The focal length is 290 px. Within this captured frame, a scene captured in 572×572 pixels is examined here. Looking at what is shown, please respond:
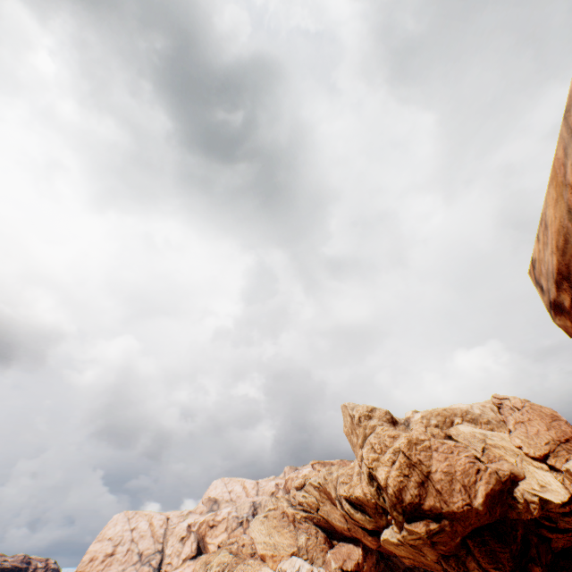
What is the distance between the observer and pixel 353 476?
73.6m

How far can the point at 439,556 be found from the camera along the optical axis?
53969 mm

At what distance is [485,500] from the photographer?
153ft

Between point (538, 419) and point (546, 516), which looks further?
point (538, 419)

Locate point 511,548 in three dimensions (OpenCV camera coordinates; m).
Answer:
(38.22, 44.43, 48.44)

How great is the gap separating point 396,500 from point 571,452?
33.1 m

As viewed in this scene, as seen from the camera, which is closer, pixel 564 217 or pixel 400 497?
pixel 564 217

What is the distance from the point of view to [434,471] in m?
50.2

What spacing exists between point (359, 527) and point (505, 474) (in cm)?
4071

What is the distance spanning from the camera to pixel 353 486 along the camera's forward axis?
71312mm

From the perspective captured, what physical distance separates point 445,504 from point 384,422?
19.1m

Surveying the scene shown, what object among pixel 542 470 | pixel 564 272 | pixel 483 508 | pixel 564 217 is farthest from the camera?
pixel 542 470

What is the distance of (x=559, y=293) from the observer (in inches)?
145

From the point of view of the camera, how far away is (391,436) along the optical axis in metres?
58.9

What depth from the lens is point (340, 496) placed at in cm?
7419

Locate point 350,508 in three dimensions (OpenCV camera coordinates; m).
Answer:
(15.87, 54.63, 70.06)

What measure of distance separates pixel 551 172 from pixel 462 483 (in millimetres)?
62418

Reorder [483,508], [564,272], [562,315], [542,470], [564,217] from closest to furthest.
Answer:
[564,217] < [564,272] < [562,315] < [483,508] < [542,470]

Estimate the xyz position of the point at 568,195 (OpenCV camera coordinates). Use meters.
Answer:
(3.04, -0.98, 3.08)

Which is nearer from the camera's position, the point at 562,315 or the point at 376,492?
the point at 562,315

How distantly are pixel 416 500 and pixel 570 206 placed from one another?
206 feet

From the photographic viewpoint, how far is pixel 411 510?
50.2 m

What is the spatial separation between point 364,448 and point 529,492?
27929 mm
